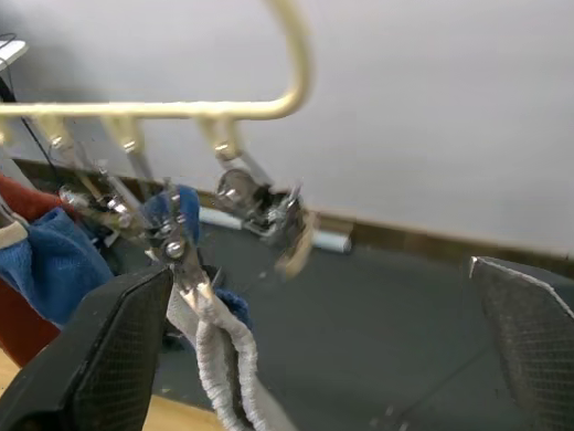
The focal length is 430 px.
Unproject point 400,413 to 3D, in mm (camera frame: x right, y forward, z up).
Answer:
(240, 897, -420)

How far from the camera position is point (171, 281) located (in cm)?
10.5

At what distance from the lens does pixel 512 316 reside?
8.7 centimetres

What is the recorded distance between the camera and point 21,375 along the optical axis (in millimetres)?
63

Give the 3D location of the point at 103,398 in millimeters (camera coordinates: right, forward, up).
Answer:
(-29, 66, -28)

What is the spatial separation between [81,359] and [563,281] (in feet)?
0.277

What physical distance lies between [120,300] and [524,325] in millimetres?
76

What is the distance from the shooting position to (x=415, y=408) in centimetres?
89.8

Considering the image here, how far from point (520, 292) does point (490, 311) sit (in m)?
0.015

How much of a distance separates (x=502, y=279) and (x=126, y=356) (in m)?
0.077

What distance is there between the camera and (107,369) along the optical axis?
0.068 m

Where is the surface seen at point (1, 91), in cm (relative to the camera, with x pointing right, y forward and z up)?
(-63.3, 95.1, 27.6)

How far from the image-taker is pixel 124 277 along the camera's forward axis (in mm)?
89

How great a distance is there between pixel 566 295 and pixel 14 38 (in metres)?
1.296

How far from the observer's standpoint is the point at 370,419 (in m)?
0.897

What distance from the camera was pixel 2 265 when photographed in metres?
0.228

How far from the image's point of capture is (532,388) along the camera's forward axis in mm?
79
